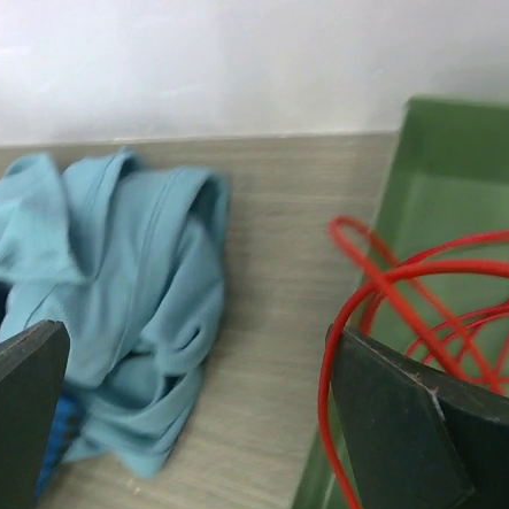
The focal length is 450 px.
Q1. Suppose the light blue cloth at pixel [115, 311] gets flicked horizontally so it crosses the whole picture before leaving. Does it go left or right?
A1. Right

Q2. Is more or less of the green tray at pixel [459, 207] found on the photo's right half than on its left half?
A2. More

